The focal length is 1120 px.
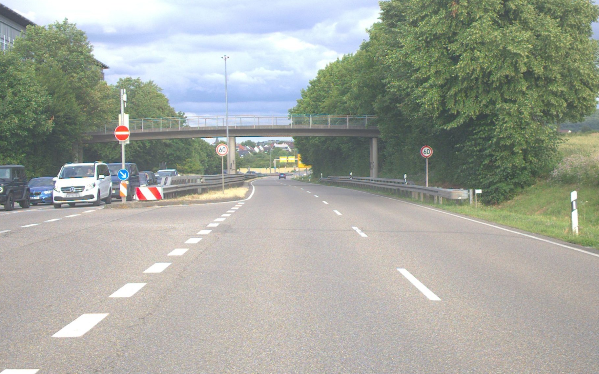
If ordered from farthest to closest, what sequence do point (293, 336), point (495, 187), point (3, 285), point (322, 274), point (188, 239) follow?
point (495, 187) → point (188, 239) → point (322, 274) → point (3, 285) → point (293, 336)

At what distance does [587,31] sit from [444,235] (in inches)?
1002

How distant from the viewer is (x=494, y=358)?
9.11m

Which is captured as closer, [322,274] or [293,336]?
[293,336]

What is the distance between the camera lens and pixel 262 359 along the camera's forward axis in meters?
8.93

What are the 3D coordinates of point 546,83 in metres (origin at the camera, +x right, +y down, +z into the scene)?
(10.44, -4.33, 47.46)

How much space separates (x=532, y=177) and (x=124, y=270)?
3293 cm

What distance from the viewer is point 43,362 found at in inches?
342

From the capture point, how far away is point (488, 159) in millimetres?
48829

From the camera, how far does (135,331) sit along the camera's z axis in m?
10.4

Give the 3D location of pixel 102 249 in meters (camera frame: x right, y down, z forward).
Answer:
(-3.62, 1.14, 20.64)

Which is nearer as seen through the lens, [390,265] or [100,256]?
[390,265]

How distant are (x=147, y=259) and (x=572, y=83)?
106 ft

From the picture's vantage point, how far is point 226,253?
19.9 metres

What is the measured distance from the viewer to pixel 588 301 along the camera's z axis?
12978 millimetres

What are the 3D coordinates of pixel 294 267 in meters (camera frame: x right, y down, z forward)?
(-0.08, 1.21, 17.00)

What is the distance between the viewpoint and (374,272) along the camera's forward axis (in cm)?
1638

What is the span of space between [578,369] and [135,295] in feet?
20.6

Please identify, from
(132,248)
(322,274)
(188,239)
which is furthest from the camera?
(188,239)

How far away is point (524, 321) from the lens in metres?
11.3

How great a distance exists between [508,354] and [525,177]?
3917cm

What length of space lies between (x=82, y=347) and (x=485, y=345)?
347 centimetres

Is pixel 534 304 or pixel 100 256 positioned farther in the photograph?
pixel 100 256
